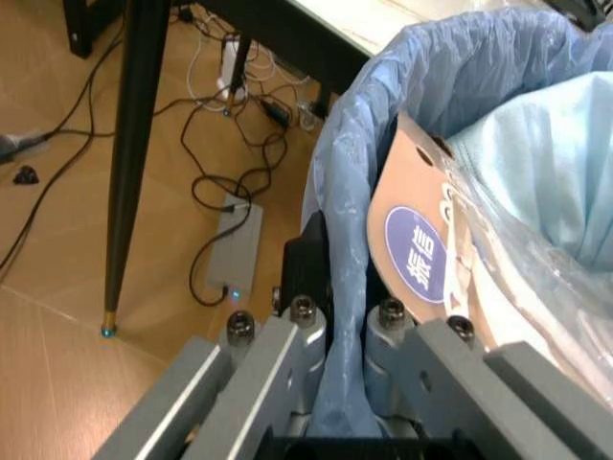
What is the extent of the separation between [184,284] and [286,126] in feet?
2.346

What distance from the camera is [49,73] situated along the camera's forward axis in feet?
3.340

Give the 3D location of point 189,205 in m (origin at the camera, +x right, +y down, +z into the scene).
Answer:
(-0.376, -0.066, 1.012)

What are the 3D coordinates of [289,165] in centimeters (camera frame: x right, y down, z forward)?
(-5.9, -20.7, 127.3)

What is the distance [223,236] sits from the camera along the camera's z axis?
0.968 m

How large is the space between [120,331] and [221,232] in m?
0.339

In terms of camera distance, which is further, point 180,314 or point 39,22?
point 39,22

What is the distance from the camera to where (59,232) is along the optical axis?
83.0cm

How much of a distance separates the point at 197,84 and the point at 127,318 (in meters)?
0.773

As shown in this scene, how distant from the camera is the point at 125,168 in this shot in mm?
470

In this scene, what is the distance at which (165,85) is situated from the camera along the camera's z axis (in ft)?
3.887

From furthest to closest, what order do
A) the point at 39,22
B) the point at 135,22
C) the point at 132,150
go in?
the point at 39,22, the point at 132,150, the point at 135,22

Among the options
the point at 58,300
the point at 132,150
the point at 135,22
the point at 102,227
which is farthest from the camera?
the point at 102,227

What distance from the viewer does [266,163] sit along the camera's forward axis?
122.6cm

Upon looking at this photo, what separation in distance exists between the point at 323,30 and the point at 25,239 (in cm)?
92.2

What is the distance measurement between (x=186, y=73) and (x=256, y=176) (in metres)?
0.458

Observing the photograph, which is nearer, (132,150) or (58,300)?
(132,150)

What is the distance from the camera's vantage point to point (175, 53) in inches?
50.83

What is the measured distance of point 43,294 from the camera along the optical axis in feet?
2.471

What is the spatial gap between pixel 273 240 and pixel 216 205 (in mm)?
211

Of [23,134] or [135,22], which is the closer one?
[135,22]

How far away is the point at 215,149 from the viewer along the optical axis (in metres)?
1.154

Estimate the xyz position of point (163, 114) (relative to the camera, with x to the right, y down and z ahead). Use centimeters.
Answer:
(-51.5, -32.4, 112.8)
